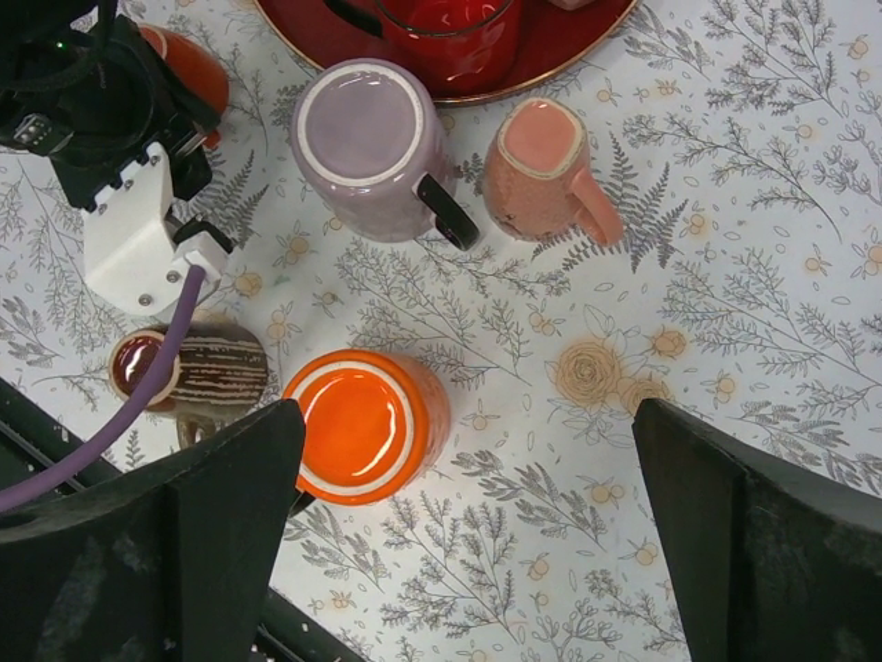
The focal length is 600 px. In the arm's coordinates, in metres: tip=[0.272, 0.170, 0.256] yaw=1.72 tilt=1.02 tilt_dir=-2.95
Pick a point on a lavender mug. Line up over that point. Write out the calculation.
Lavender mug: pixel (367, 131)
Going straight down, the gripper lands at: (501, 419)
Offset right in the picture ≈ -0.068 m
Offset up in the picture ≈ 0.155 m
Picture right, in the arm's axes = (cos(yaw), sin(yaw)) = (cos(1.72), sin(1.72)) = (-0.149, 0.989)
Picture up, in the arm's axes = (-sin(yaw), cos(yaw)) = (-0.989, -0.149)
Move = offset right · picture right + offset up · picture up = -0.068 · (-0.149, 0.989) + 0.155 · (-0.989, -0.149) = (-0.143, -0.090) m
New position = tip + move = (0.272, 0.170) + (-0.143, -0.090) = (0.129, 0.080) m
Length of the move = √((-0.143)² + (-0.090)²) = 0.169 m
Already lined up (within 0.02 m)? 0.169 ≥ 0.02, so no
